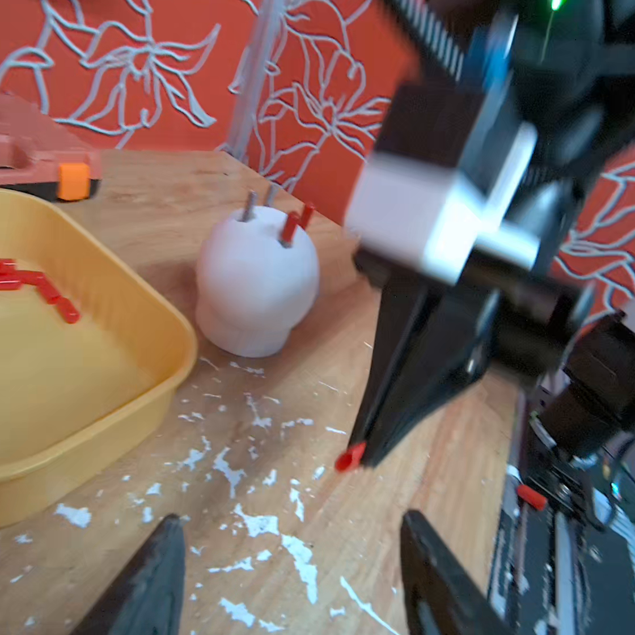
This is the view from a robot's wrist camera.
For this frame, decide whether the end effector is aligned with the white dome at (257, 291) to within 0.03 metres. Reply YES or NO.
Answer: NO
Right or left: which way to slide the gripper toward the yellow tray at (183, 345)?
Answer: left
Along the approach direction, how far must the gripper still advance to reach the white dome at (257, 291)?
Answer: around 228 millimetres
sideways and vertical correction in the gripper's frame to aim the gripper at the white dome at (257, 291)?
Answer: 26 millimetres left, 38 millimetres down
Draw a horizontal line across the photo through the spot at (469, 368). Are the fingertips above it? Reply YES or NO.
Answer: NO
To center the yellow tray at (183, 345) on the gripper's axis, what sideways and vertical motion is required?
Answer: 74 millimetres left, 52 millimetres down
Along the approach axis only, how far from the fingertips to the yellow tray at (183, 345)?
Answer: around 169 millimetres
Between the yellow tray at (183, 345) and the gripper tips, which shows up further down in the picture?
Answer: the gripper tips
